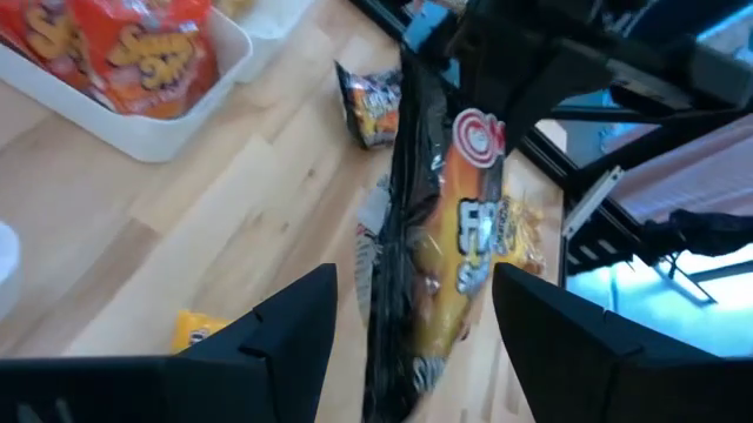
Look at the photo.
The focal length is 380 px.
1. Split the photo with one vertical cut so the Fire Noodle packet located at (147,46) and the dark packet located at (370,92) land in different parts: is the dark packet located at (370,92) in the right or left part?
right
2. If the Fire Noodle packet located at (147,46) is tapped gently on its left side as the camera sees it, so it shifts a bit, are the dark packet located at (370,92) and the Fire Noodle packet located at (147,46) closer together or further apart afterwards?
closer together
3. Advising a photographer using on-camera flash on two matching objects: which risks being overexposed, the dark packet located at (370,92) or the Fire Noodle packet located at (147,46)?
the Fire Noodle packet
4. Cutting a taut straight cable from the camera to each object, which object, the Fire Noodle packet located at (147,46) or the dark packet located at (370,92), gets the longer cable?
the dark packet
